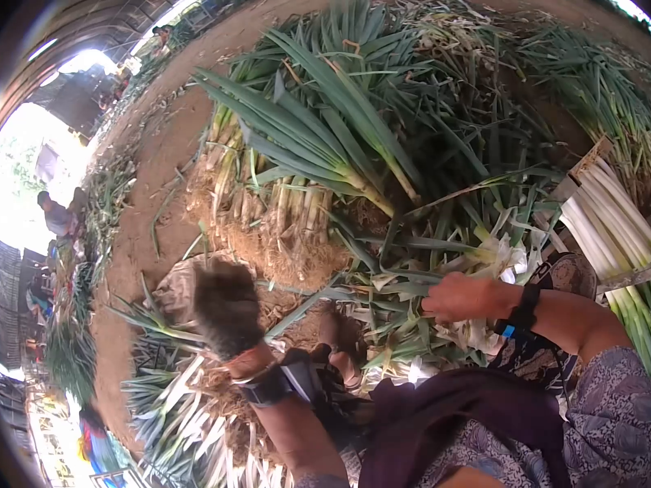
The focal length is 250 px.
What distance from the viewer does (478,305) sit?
28.8 cm

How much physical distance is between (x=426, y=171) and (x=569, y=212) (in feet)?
1.391

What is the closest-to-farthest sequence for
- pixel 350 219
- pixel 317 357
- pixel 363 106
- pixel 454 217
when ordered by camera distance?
pixel 317 357, pixel 363 106, pixel 454 217, pixel 350 219

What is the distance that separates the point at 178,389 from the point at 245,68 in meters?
1.238

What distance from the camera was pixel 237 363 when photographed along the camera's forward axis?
0.244 metres

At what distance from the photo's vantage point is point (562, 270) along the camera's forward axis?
232 mm

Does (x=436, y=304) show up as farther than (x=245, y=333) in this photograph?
Yes

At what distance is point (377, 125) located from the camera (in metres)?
0.549

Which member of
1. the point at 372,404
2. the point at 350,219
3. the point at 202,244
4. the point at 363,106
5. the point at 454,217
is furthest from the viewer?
the point at 202,244

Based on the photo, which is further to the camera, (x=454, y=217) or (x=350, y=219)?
(x=350, y=219)

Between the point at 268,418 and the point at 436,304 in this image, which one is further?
the point at 436,304

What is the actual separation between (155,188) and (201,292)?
5.229 ft

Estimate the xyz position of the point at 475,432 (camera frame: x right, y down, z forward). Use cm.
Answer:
(15.0, 19.7, 16.9)

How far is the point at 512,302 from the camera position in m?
0.251

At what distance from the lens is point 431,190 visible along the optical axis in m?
0.651

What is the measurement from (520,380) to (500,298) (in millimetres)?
159

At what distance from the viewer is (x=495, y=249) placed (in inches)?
19.61

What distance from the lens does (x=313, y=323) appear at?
2.520 ft

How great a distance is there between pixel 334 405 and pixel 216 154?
0.767 m

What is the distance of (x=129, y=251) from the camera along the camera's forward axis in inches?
57.14

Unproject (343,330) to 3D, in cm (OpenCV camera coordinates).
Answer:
(5.1, 26.3, 73.3)

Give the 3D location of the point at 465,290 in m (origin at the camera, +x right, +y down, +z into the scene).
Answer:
(0.199, 0.066, 0.312)

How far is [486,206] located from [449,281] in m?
0.360
